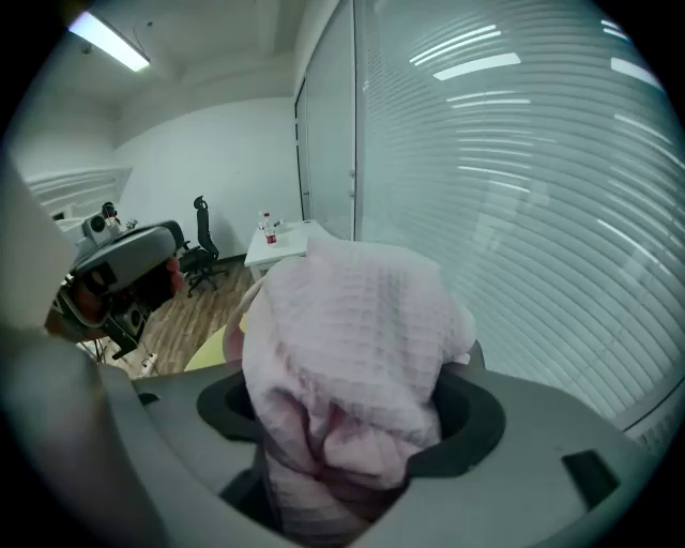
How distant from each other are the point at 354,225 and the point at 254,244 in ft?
2.509

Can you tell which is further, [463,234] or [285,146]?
[285,146]

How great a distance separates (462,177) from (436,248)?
193 mm

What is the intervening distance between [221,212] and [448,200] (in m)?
2.913

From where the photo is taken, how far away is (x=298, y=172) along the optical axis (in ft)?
7.341

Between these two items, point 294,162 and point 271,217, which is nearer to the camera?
point 294,162

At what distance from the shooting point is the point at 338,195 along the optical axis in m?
0.920

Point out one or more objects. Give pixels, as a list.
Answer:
- pink laundry (353, 320)

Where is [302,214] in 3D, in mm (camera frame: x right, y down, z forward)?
(-678, -985, 2593)

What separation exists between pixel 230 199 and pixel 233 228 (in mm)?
466

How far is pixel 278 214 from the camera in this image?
246.6 cm

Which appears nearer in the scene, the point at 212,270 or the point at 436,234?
the point at 436,234

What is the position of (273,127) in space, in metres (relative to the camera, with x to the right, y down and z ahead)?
(-1.004, -2.110, 1.773)

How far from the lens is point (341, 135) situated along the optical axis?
69.3 centimetres

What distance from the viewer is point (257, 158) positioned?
1938mm

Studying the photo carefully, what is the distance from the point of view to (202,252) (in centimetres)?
175.4

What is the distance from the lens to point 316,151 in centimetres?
114.9

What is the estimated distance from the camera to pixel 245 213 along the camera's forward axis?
2.270 meters
